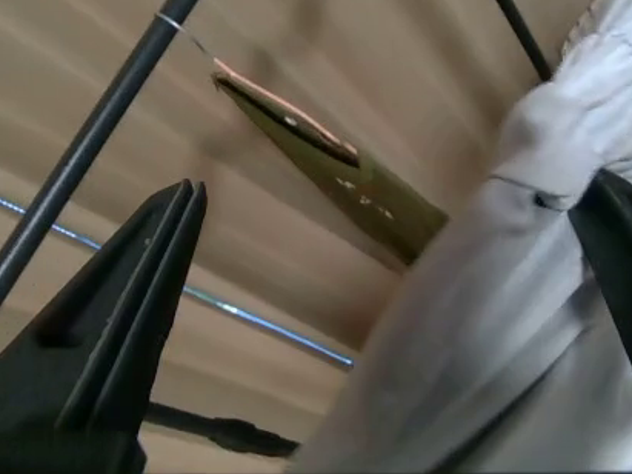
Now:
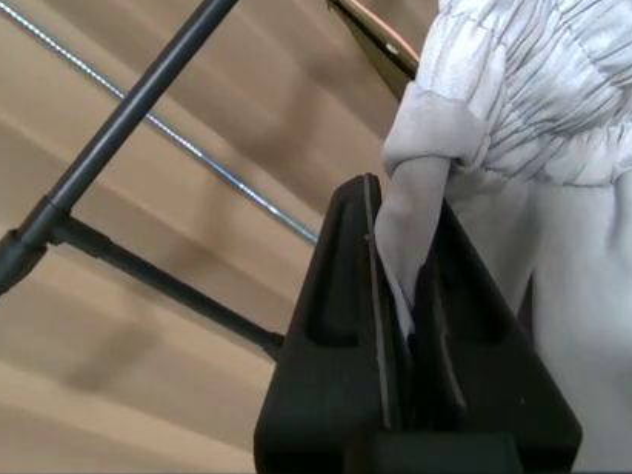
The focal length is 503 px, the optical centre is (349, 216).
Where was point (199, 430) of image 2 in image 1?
out of view
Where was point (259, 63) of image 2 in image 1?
[152, 149]
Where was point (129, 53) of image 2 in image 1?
[10, 159]
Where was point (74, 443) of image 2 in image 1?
out of view
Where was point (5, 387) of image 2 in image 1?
out of view
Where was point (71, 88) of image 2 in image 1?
out of view
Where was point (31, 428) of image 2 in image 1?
out of view
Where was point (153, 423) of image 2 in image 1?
out of view
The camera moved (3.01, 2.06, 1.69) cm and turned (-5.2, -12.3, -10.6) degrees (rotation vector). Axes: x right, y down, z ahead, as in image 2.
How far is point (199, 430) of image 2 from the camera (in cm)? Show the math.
Match in image 1: out of view, so can't triangulate
Depth ≈ 85.0 cm
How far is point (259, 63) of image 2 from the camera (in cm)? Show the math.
Match in image 1: (152, 149)
Lens distortion: small
Without the rotation = (152, 149) rotated by (5.2, 12.3, 10.6) degrees = (284, 83)
Disparity in x = 284 - 259 = 25 px
Pixels from centre = 284 - 349 = -65 px
Depth = (focal length · move right - pixels from centre · move ahead) / disparity = (503 · 3.01 - (-65) · 1.69) / 25 = (1514.03 - (-109.85)) / 25 = 1623.88 / 25 = 65.0 cm
